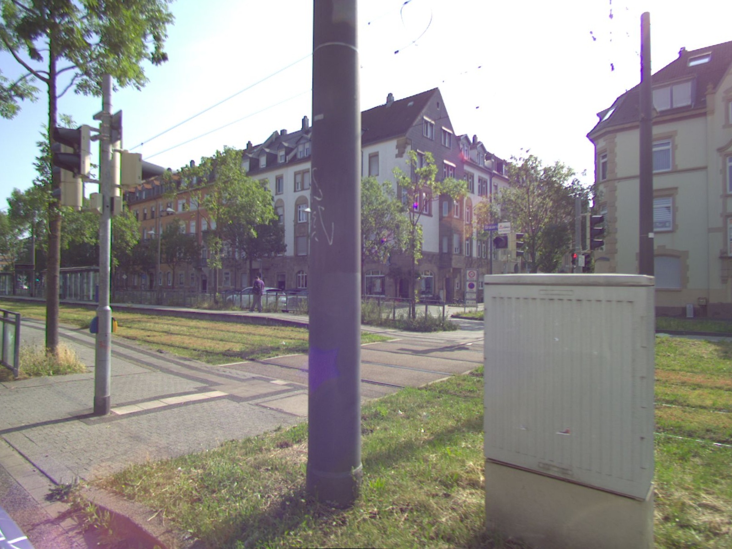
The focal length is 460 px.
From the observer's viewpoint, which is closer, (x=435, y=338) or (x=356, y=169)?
(x=356, y=169)

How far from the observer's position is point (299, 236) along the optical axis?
1959 inches

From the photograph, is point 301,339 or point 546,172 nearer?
point 301,339

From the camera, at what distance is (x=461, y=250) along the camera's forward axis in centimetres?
4714

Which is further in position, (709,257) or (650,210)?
(709,257)

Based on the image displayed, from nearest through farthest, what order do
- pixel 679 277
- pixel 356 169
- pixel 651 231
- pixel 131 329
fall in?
pixel 679 277
pixel 356 169
pixel 651 231
pixel 131 329

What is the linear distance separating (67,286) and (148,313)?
2215 centimetres

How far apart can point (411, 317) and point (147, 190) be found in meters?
69.9

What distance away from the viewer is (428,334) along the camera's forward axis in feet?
49.7

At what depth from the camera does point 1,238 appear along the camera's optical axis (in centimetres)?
4540

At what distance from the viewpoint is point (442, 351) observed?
11045 mm

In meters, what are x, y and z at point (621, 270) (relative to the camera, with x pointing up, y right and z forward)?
(0.02, 1.19, 2.20)

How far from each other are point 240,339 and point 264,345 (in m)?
1.59

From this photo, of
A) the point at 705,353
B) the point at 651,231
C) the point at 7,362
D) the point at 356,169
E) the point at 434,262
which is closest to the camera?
the point at 356,169

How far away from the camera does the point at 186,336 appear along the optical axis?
45.5 ft

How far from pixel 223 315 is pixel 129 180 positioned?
15157mm

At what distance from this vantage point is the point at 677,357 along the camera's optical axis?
32.8 feet

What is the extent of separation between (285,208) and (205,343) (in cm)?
4035

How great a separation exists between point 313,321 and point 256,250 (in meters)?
22.5

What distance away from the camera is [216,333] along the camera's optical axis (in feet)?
49.2

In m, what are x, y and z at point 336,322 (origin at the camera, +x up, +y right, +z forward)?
(-1.79, -1.13, 17.47)

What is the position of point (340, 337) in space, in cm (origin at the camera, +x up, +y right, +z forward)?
(-188, -80, 1399)

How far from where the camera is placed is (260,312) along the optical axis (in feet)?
67.8
